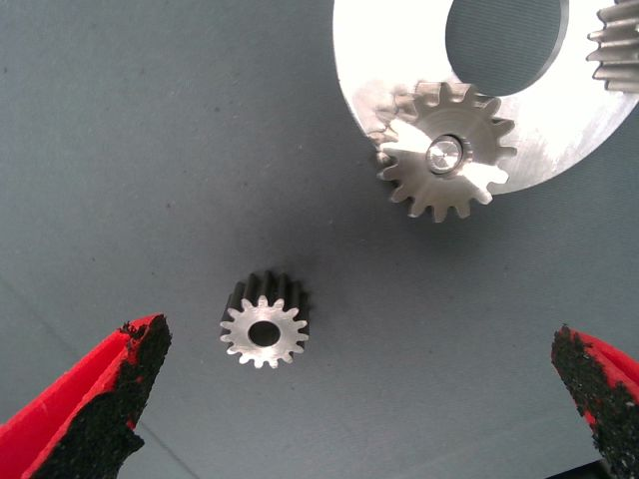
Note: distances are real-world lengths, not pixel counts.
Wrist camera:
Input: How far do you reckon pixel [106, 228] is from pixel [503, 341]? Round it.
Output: 9 inches
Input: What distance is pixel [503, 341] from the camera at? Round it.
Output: 9 inches
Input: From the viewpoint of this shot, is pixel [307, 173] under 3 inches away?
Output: No
